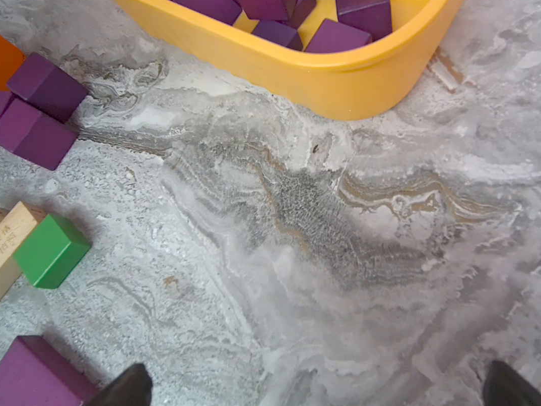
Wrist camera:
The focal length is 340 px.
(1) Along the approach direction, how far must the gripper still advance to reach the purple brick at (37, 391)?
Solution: 47 millimeters
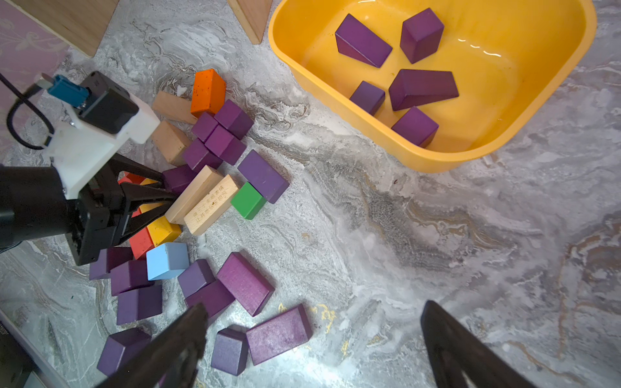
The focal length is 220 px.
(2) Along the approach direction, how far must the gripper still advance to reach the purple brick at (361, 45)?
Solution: 228 millimeters
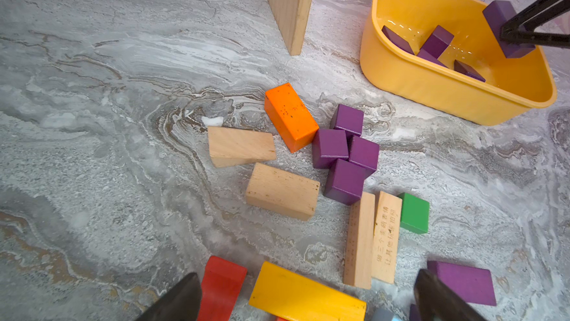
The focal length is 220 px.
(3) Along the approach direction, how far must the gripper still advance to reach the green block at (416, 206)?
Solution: 115 millimeters
